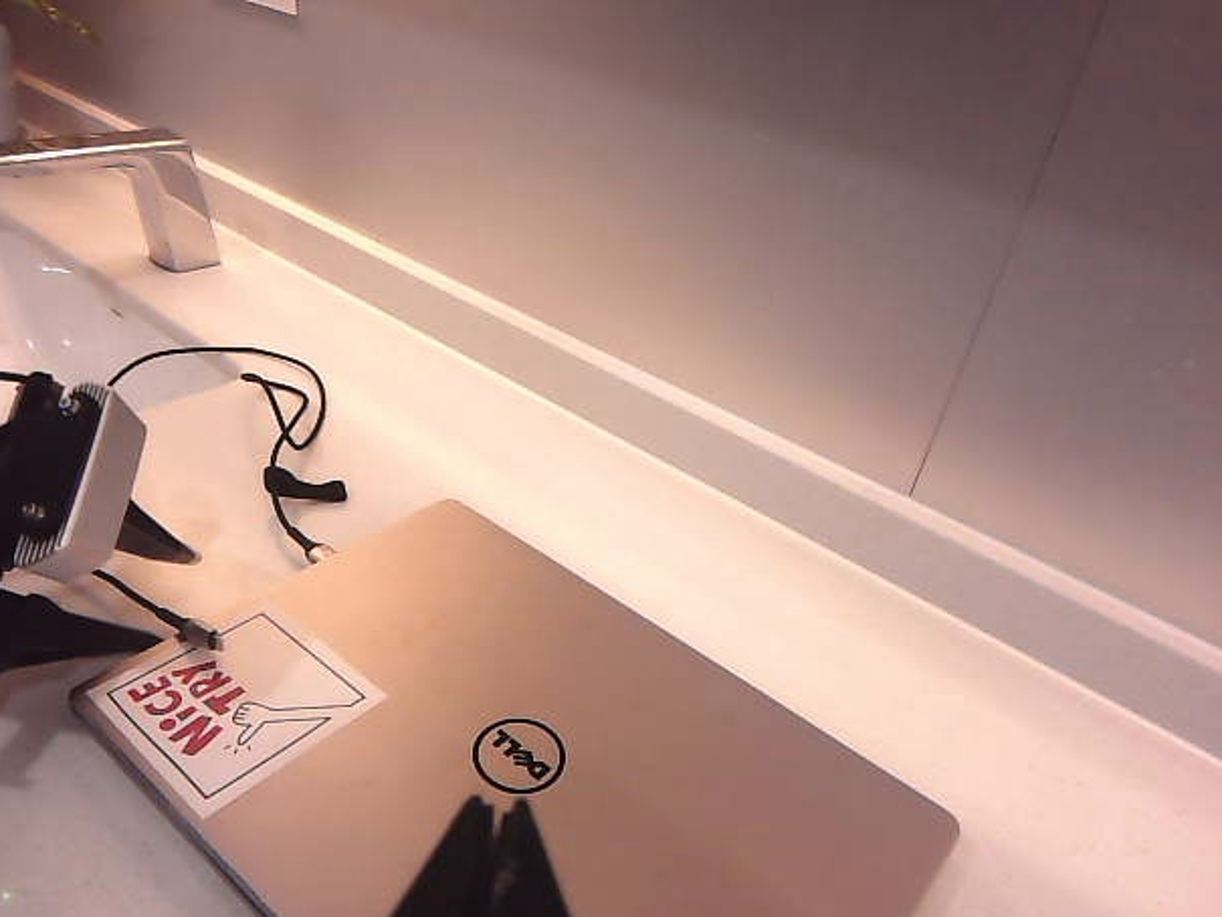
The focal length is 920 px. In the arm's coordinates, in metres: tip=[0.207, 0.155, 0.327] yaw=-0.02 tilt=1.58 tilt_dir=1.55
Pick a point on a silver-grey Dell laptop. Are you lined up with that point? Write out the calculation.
Silver-grey Dell laptop: at (596, 810)
Where the gripper would land if lowered straight down: below the image
Offset right in the image ≈ 0.048 m
Offset up in the image ≈ 0.195 m
Image right, in the arm's axes = (cos(yaw), sin(yaw)) = (cos(-0.02), sin(-0.02)) = (1.000, -0.020)
Image up, in the arm's axes = (-sin(yaw), cos(yaw)) = (0.020, 1.000)
Move = offset right · image right + offset up · image up = 0.048 · (1.000, -0.020) + 0.195 · (0.020, 1.000) = (0.052, 0.194) m
Goal = tip + move = (0.207, 0.155) + (0.052, 0.194) = (0.259, 0.349) m
Length of the move = √(0.052² + 0.194²) = 0.201 m
Lined up (within 0.02 m)? 0.201 ≥ 0.02, so no
